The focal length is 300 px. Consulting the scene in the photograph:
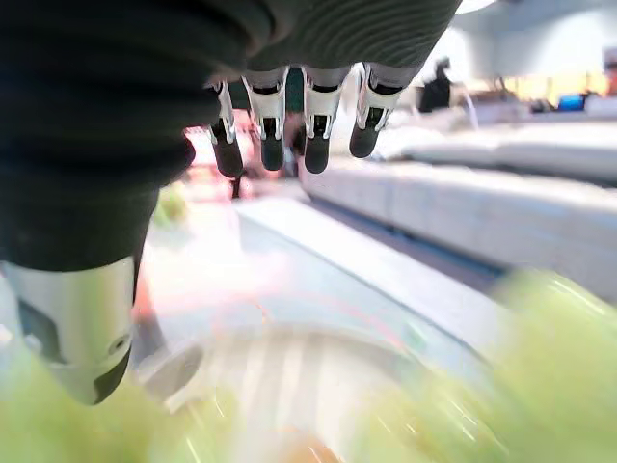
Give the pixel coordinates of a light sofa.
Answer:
[541,192]

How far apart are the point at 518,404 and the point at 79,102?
0.177 metres

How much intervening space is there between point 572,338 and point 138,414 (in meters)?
0.199

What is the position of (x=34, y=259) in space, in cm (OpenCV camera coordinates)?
(-5.3, 0.2, 6.2)

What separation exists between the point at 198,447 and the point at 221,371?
46 millimetres

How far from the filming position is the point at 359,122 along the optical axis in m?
0.154

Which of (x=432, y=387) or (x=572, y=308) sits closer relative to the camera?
(x=572, y=308)

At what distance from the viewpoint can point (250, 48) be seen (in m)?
0.063

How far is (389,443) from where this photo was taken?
0.147 meters

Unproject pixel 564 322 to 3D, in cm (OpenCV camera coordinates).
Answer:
(11.2, 3.1, 12.8)

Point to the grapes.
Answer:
(541, 387)

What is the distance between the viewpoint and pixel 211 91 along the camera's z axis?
64 mm

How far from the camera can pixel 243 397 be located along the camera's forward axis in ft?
0.565

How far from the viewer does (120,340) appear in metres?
0.086

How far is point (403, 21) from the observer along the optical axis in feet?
0.243

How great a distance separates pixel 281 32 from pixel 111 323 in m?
0.080

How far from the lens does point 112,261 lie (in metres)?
0.069

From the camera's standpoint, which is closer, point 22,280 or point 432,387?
point 22,280

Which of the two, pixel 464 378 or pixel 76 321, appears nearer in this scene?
pixel 76 321
